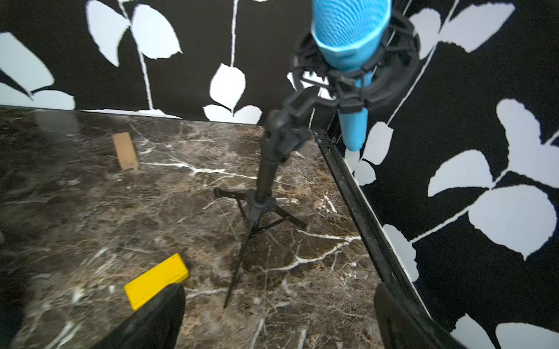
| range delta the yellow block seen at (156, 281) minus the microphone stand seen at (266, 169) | 4.2 cm |
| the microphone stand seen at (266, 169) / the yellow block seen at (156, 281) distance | 18.0 cm |
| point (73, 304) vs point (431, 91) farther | point (431, 91) |
